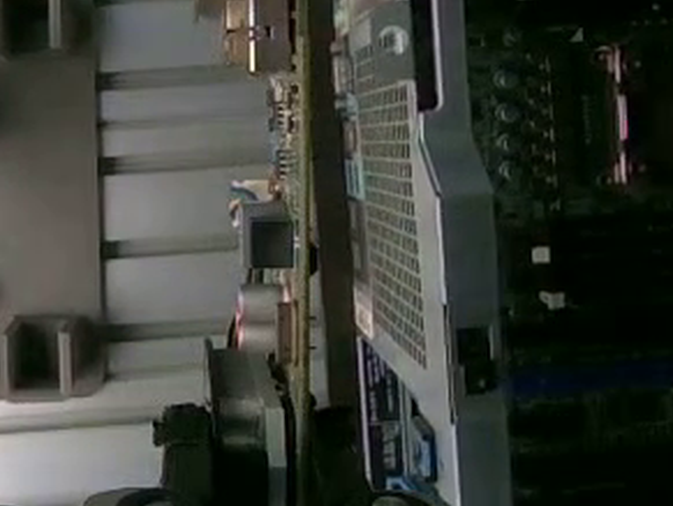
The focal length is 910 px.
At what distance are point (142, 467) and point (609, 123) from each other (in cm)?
26.9

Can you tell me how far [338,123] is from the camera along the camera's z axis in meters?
0.415

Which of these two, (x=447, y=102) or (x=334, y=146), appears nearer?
(x=447, y=102)

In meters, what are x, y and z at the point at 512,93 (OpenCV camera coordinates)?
(0.078, -0.073, 0.421)

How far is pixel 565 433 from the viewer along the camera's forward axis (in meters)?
0.446

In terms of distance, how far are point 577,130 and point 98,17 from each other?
0.740 feet

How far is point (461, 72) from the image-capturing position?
28.2 cm

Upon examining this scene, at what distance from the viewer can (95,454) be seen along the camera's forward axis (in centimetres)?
43.3

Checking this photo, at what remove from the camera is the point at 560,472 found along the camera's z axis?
448 millimetres

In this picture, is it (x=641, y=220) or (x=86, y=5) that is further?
(x=641, y=220)

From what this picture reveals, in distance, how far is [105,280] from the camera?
1.388 ft

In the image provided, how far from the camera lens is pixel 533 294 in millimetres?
434

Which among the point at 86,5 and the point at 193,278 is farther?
the point at 193,278

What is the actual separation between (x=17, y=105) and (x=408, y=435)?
0.237 meters

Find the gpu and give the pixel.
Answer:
(280,204)

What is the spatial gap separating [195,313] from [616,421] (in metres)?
0.201

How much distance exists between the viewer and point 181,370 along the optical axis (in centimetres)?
43.3

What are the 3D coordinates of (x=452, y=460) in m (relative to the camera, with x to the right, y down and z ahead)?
(0.033, 0.061, 0.283)
